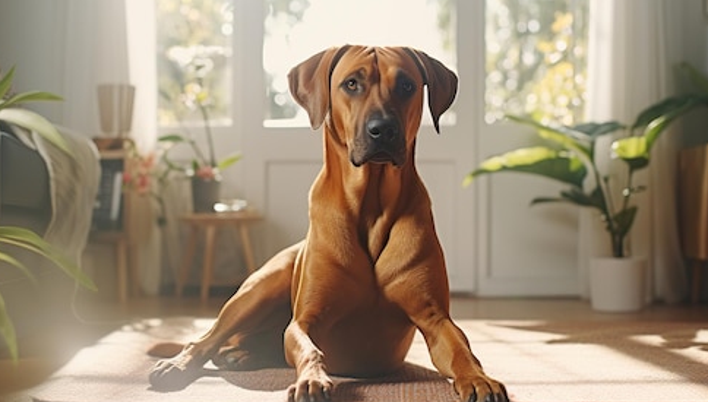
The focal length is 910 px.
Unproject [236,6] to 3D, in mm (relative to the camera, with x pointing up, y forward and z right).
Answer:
(900, 4208, -545)

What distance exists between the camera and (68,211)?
9.38ft

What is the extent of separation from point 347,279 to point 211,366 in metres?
0.48

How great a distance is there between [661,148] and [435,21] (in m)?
1.18

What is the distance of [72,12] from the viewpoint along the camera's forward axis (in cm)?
413

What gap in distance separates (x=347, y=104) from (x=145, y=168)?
2282 mm

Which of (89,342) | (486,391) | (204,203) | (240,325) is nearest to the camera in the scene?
(486,391)

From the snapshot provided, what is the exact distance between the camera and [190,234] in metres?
4.07

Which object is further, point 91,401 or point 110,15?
point 110,15

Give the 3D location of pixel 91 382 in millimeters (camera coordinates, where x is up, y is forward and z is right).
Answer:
(-373, 1862, -541)

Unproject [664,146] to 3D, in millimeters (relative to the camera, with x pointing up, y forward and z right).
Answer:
(240, 4048, 1378)

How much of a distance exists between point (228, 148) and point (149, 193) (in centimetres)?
43

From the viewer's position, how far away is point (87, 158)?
3.02 m

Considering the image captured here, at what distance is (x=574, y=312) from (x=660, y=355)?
50.2 inches

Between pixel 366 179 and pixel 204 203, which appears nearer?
pixel 366 179

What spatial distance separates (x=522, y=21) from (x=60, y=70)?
2142 mm

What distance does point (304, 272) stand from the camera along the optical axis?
1820 mm

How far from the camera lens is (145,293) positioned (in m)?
4.12

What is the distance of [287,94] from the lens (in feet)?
13.9

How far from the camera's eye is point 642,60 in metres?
4.07

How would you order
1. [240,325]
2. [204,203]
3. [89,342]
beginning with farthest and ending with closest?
1. [204,203]
2. [89,342]
3. [240,325]

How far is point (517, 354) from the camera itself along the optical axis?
2.33 metres
